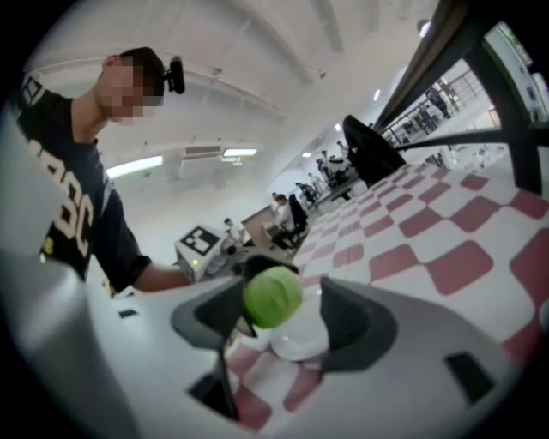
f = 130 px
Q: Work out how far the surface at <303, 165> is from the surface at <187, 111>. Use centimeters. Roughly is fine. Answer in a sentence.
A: That's roughly 434 cm.
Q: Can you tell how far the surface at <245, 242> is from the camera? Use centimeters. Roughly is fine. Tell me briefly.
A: Estimated at 350 cm.
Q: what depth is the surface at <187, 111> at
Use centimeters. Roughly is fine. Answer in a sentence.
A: The surface at <187, 111> sits about 178 cm away.
